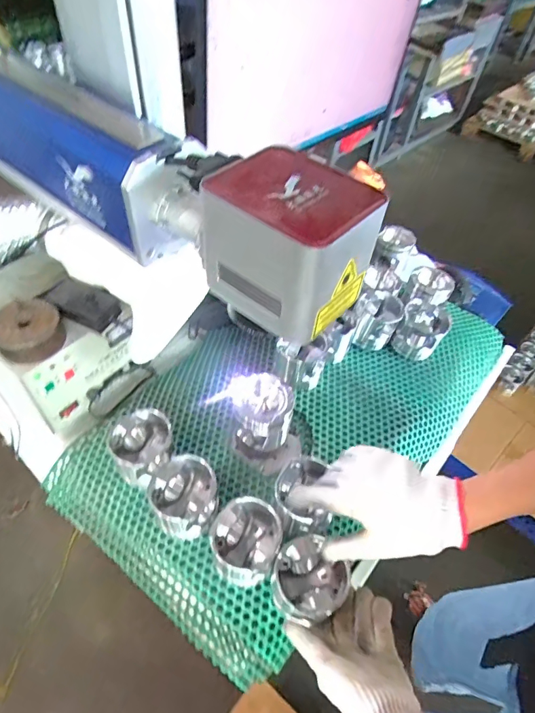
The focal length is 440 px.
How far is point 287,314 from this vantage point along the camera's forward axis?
0.351 meters

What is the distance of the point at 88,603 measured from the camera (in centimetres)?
111.6

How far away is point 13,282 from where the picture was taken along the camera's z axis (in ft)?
2.083

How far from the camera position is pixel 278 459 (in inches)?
24.51

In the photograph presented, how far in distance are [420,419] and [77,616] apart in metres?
1.000

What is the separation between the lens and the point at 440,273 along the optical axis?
817 mm

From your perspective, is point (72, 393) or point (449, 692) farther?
point (449, 692)

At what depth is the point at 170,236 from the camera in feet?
1.429

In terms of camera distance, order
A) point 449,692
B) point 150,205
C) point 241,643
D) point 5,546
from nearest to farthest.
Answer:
point 150,205 → point 241,643 → point 449,692 → point 5,546

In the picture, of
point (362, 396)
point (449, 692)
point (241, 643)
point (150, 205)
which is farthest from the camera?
point (449, 692)

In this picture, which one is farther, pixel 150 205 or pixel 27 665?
pixel 27 665

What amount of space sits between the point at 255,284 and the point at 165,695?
1.147 m

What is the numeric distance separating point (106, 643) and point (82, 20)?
1.256 meters

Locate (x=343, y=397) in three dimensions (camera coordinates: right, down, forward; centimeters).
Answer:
(12.0, 6.5, 69.1)

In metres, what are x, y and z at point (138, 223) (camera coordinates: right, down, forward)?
(-0.122, -0.126, 0.413)

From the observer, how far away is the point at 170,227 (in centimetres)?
42.5

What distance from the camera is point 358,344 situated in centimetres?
74.9

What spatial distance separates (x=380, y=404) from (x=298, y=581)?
0.995 feet

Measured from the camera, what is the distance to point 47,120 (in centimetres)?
43.9

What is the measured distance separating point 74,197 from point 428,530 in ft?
1.594

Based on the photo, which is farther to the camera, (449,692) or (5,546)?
(5,546)

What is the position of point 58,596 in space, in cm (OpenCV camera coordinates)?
(-53.2, 61.1, 111.2)

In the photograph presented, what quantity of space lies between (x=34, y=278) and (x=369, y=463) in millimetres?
538
